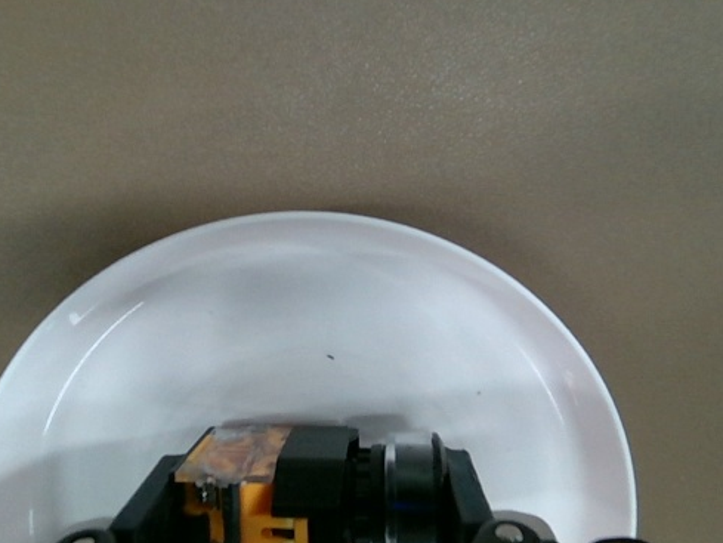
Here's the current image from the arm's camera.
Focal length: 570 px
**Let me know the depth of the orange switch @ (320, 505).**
5.2 inches

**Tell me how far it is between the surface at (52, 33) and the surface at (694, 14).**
7.0 inches

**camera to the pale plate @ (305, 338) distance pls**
6.5 inches

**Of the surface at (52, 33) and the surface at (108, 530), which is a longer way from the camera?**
the surface at (52, 33)

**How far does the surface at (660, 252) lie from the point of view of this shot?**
6.7 inches

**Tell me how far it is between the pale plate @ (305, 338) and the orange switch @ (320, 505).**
1.9 inches

